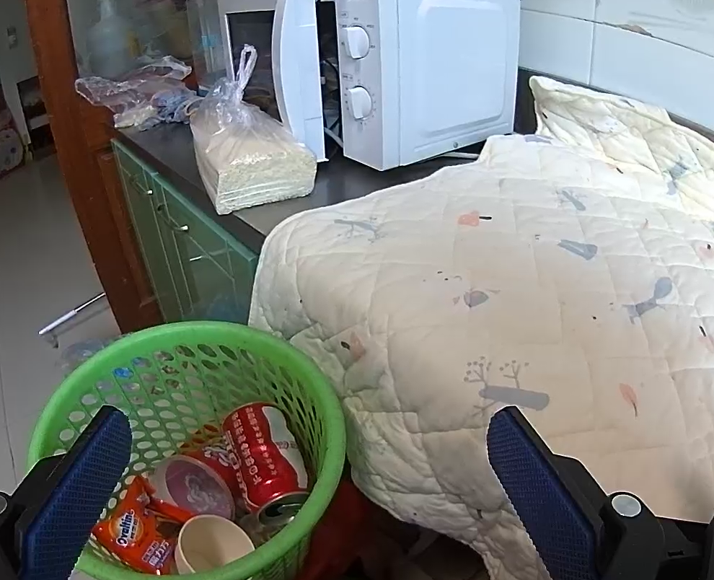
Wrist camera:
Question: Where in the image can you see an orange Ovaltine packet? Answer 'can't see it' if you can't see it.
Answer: [136, 534]

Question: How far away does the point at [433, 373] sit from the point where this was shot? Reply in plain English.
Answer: About 29.4 centimetres.

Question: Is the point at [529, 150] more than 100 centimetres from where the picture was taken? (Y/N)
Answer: N

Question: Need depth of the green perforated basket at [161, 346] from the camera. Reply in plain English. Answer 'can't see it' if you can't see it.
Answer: Approximately 41.2 centimetres.

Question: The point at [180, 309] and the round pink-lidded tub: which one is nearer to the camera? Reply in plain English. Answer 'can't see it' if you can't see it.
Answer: The round pink-lidded tub is closer to the camera.

